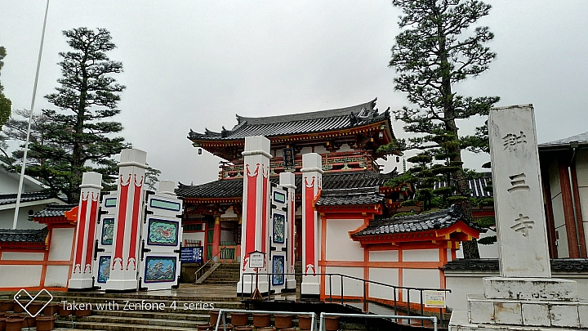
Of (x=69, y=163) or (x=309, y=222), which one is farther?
(x=69, y=163)

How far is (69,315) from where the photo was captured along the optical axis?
369 inches

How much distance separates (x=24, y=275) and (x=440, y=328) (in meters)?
12.4

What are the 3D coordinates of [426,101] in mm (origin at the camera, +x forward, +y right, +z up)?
(13570, 4549, 2184)

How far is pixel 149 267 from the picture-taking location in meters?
11.7

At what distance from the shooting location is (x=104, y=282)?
11.8 m

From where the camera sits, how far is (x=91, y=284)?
1203 cm

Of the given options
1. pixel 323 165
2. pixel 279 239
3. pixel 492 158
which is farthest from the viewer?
pixel 323 165

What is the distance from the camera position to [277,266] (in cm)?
1121

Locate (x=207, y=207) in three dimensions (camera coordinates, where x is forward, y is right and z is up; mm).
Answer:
(18656, -4099, -2001)

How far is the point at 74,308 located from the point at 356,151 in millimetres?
12939

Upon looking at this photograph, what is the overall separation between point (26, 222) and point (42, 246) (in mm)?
6315

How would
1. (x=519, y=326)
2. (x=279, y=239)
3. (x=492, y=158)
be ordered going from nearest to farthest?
(x=519, y=326), (x=492, y=158), (x=279, y=239)

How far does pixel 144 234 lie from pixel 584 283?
34.8 ft

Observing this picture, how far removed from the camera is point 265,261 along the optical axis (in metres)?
10.2

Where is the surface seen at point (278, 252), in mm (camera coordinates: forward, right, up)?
(11328, -456, -2500)

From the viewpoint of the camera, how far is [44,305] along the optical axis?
9492 millimetres

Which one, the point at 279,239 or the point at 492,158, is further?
the point at 279,239

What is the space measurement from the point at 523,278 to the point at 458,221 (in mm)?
3162

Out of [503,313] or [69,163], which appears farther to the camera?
[69,163]

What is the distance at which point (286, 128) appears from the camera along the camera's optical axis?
21625mm

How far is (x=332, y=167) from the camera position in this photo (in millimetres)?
18672

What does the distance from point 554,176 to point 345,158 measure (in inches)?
385
